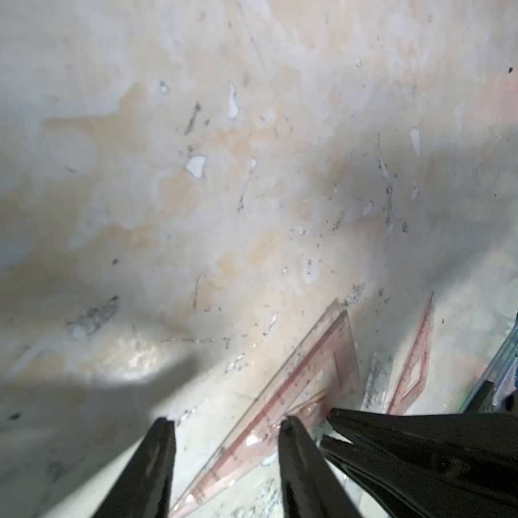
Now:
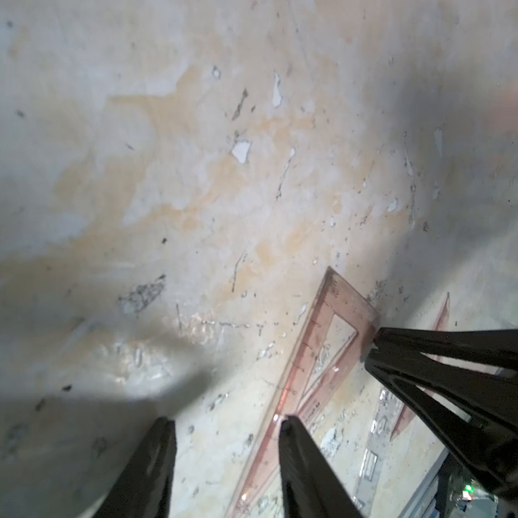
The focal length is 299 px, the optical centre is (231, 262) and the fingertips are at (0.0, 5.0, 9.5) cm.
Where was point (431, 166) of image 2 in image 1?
[408, 166]
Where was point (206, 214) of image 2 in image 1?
[160, 231]
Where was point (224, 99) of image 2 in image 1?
[174, 114]
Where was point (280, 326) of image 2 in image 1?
[249, 337]
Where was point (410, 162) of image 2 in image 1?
[384, 164]
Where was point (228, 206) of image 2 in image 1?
[185, 222]
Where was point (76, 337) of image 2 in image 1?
[22, 365]
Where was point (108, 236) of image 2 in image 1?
[52, 261]
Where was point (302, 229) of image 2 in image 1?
[269, 239]
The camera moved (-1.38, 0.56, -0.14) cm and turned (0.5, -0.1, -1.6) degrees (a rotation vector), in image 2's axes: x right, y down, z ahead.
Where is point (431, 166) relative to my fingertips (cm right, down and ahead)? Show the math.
Same point in image 1: (408, 166)
Lens distortion: small
Corrected for the turn = (408, 166) rotated by (-0.5, 0.1, 1.6) degrees = (411, 174)
Parallax in x = 411 - 431 = -20 px
Pixels from centre = 411 - 231 = 180 px
Depth = (focal length * move right - pixels from centre * move ahead) / parallax = (299 * (-1.38) - 180 * (-0.14)) / (-20) = (-412.62 - (-25.2)) / (-20) = -387.42 / (-20) = 19.4 cm
Right of the camera ~ 13.1 cm
Down from the camera ~ -5.9 cm
From the fingertips = (right, down, depth) - fingertips = (13.1, -5.9, 19.4) - (0.0, 5.0, 9.5) = (13.1, -10.9, 9.9) cm
Would closing now pinch that exact spot? no
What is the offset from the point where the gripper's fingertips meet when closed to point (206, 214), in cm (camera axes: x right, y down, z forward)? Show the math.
Same point in image 1: (160, 231)
Lens distortion: small
Corrected for the turn = (160, 231) rotated by (-0.5, 0.1, 1.6) degrees = (161, 232)
Parallax in x = 161 - 206 = -45 px
Pixels from centre = 161 - 231 = -70 px
Depth = (focal length * move right - pixels from centre * move ahead) / parallax = (299 * (-1.38) - (-70) * (-0.14)) / (-45) = (-412.62 - 9.8) / (-45) = -422.42 / (-45) = 9.4 cm
Right of the camera = (x - centre x) * depth / focal length = (206 - 231) * 9.4 / 299 = -0.8 cm
Down from the camera = (y - centre y) * depth / focal length = (214 - 262) * 9.4 / 299 = -1.5 cm
From the fingertips = (right, down, depth) - fingertips = (-0.8, -1.5, 9.4) - (0.0, 5.0, 9.5) = (-0.8, -6.5, -0.1) cm
Would closing now pinch that exact spot? no
